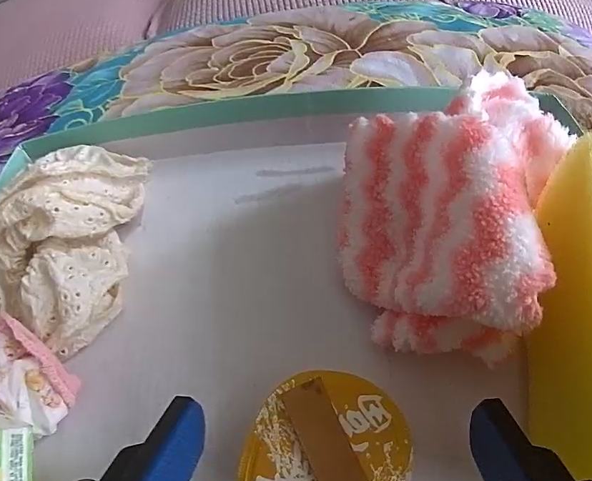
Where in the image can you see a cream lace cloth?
[61, 239]

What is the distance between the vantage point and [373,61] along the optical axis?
0.271 meters

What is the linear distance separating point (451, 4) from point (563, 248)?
0.330 meters

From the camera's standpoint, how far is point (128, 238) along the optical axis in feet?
0.648

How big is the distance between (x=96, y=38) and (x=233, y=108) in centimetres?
33.3

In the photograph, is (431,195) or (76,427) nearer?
(431,195)

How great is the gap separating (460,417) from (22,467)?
0.502ft

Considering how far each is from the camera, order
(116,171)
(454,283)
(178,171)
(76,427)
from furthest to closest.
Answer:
1. (178,171)
2. (116,171)
3. (76,427)
4. (454,283)

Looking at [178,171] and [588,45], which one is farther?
[588,45]

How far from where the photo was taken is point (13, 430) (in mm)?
115

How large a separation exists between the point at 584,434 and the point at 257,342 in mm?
113

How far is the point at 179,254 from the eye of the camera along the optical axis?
187 mm

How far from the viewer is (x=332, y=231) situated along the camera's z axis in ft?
0.602

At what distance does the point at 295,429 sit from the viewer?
0.120 metres

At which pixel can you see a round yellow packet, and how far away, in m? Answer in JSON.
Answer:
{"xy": [326, 460], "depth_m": 0.114}

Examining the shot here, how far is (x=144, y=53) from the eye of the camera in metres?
0.325

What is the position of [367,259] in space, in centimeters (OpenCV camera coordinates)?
(2.4, 0.6, 14.7)

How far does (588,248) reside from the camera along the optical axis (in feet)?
0.292

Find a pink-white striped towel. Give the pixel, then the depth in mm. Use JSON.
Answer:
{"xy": [440, 224], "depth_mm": 111}

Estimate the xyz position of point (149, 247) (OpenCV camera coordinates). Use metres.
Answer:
(-0.066, 0.002, 0.192)
